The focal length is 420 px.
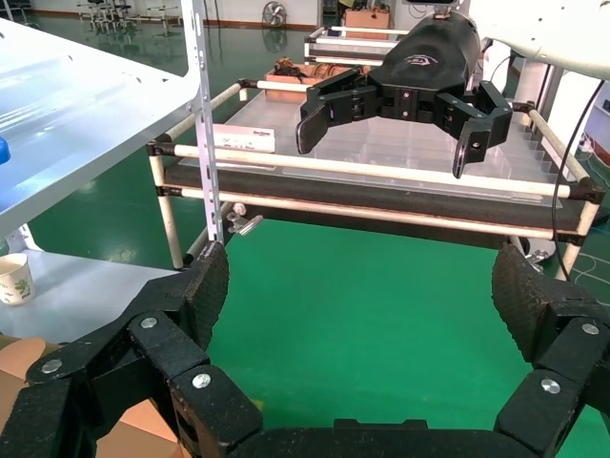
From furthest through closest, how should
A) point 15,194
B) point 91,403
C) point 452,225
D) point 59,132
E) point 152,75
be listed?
point 452,225
point 152,75
point 59,132
point 15,194
point 91,403

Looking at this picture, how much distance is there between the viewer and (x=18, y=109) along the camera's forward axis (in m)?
0.551

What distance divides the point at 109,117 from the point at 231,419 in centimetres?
56.0

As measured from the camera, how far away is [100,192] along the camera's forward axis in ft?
8.212

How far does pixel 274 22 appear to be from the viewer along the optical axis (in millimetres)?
4536

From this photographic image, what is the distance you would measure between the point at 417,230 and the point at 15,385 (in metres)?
0.875

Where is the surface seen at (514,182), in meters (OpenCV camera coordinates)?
(0.480, -0.106, 0.912)

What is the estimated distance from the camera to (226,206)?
45.15 inches

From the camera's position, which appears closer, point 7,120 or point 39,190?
point 39,190

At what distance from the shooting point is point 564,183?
915 mm

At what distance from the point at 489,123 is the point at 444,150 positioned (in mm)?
1015

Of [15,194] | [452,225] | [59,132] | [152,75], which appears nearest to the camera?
[15,194]

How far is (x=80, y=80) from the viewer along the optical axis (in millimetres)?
646

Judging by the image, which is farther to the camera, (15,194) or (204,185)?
(204,185)

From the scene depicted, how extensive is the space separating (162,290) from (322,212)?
3.240 ft

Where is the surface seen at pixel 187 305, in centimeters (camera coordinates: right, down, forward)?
(-3.3, 2.2, 12.2)

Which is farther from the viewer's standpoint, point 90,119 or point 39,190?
point 90,119

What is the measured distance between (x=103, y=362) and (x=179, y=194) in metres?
1.120

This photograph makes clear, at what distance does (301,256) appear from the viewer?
774 mm

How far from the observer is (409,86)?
308 mm

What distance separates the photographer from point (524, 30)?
0.465 m

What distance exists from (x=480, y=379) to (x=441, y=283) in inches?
7.68

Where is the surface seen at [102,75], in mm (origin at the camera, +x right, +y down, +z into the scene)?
(-308, -234, 663)
